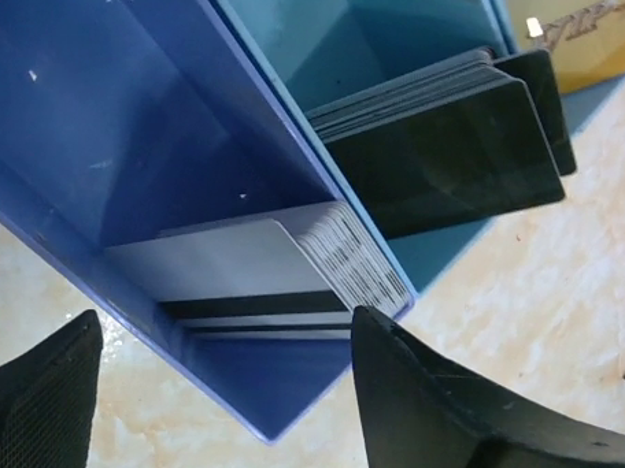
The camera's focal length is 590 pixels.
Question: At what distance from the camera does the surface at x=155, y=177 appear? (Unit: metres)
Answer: Maybe 0.222 m.

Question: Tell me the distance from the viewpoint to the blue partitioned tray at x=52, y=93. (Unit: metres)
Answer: About 0.192 m from the camera.

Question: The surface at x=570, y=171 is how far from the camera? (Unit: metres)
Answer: Its depth is about 0.222 m.

